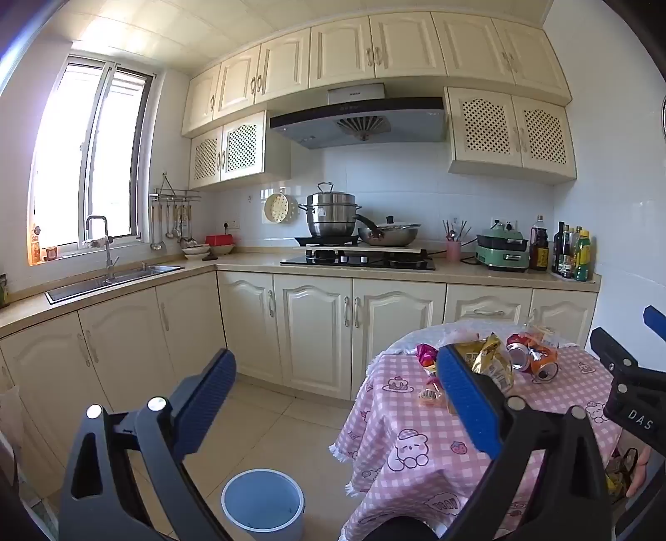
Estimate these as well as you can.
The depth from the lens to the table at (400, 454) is 28.9 cm.
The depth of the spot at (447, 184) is 139.5 cm.
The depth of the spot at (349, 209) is 137.4 cm.
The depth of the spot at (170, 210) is 156.4 cm.
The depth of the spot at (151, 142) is 127.8 cm.
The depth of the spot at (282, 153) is 161.2 cm.
